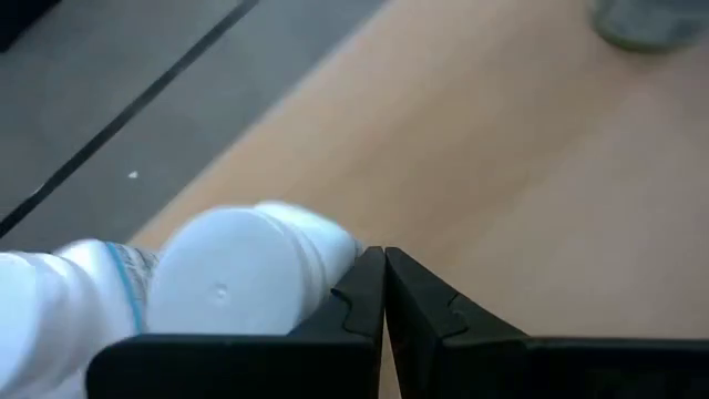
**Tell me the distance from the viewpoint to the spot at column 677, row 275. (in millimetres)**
Roughly 130 millimetres.

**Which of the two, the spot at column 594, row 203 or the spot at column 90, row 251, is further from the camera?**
The spot at column 594, row 203.

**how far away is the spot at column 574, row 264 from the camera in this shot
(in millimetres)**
Roughly 140 millimetres.

